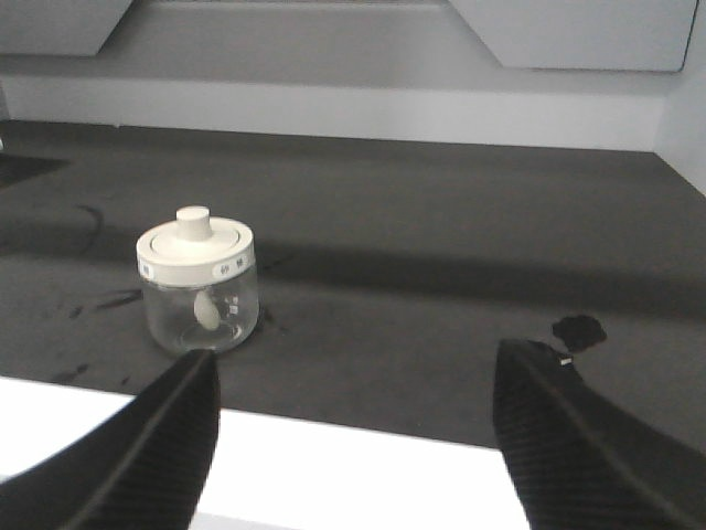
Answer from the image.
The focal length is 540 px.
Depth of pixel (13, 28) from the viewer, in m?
1.016 m
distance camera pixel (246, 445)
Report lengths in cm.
30.0 cm
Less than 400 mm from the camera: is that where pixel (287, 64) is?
no
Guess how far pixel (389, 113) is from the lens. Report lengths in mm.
966 mm
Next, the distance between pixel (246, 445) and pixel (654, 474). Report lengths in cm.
26.2 cm
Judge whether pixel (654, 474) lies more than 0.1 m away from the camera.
no
